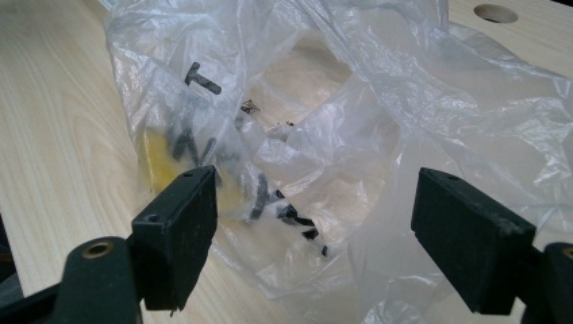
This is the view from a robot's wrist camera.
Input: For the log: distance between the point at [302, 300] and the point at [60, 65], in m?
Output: 0.329 meters
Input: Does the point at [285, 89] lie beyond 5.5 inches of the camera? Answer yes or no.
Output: yes
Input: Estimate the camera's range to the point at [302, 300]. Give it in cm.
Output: 15.6 centimeters
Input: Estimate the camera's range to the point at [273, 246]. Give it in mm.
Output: 176 millimeters
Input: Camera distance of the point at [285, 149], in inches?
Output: 7.4 inches
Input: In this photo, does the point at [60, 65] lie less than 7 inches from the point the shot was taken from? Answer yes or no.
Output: no
